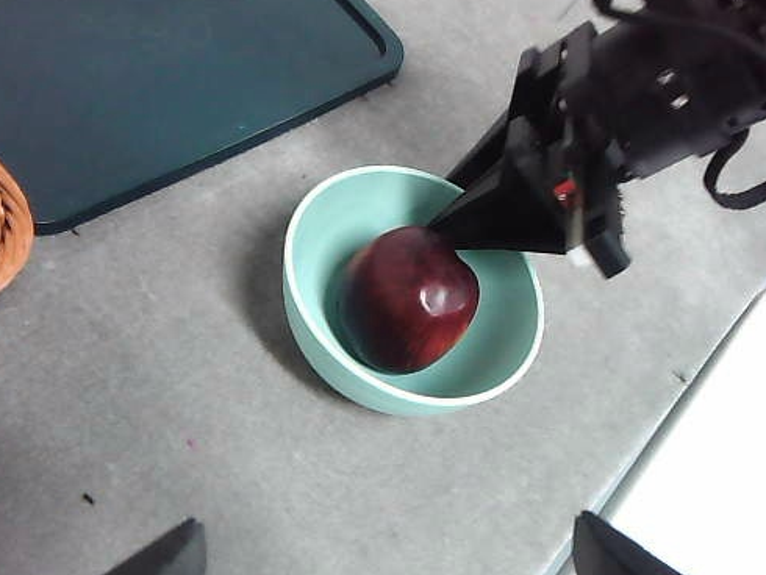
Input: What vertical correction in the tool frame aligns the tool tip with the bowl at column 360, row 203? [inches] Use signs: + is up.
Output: 0.9
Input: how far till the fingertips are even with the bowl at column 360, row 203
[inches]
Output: 9.6
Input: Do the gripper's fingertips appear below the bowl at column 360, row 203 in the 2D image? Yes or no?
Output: Yes.
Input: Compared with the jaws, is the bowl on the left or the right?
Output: left
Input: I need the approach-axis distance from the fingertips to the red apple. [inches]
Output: 7.6
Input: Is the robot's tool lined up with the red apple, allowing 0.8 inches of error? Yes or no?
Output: Yes.
